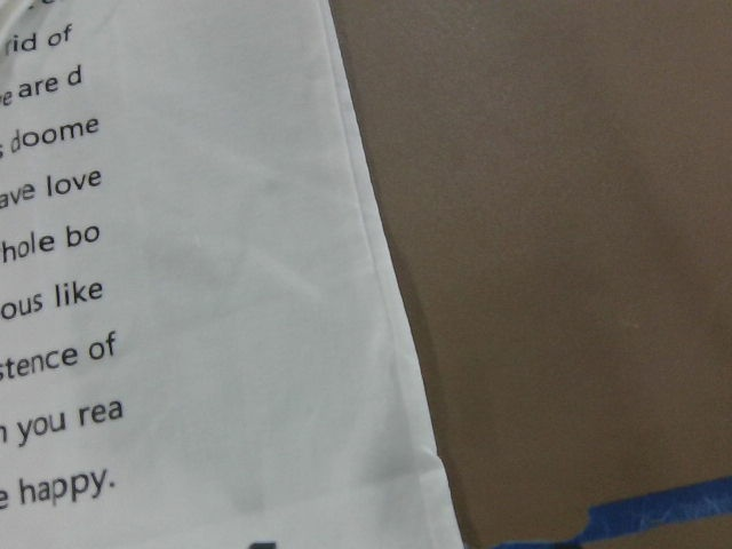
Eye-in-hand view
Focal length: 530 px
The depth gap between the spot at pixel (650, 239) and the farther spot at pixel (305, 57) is 1.1in.
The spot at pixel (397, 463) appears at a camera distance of 6.7in.
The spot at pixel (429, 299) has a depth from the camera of 7.2in.
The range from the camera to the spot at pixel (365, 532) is 6.6in.
